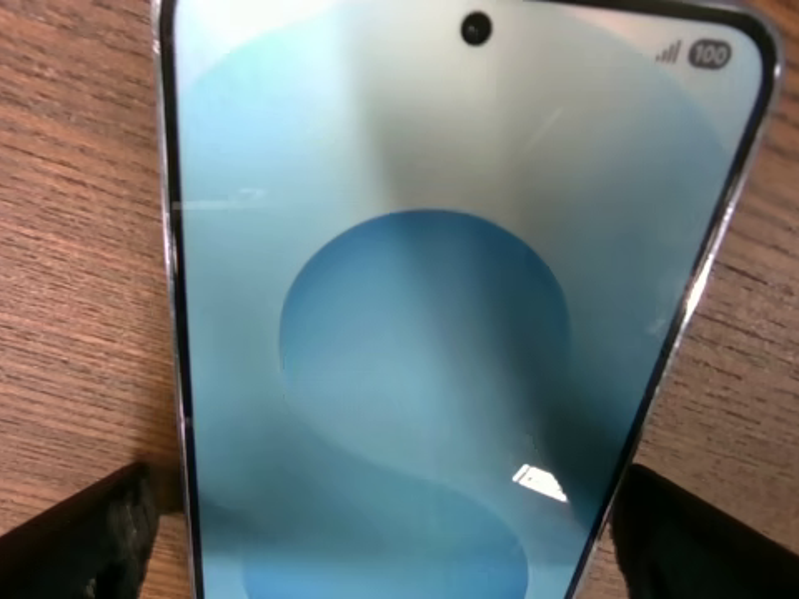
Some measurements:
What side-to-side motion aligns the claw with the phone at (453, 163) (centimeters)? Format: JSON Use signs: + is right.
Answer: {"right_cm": 0.9}
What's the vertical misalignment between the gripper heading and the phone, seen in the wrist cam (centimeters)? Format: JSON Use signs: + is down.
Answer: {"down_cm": -5.8}
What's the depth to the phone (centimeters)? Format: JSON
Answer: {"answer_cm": 6.9}
